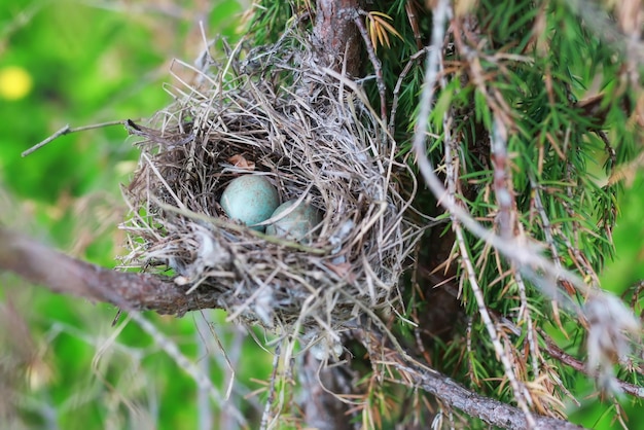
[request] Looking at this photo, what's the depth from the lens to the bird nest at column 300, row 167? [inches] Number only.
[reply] 14.6
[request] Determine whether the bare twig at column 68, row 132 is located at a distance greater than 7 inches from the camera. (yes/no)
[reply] Yes
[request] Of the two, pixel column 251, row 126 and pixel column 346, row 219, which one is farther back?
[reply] pixel column 251, row 126
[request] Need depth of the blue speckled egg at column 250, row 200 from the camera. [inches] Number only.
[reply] 14.5
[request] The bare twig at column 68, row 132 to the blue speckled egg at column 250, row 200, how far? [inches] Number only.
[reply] 3.1
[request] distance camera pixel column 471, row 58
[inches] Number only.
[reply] 11.0
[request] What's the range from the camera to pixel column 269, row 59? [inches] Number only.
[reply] 14.5
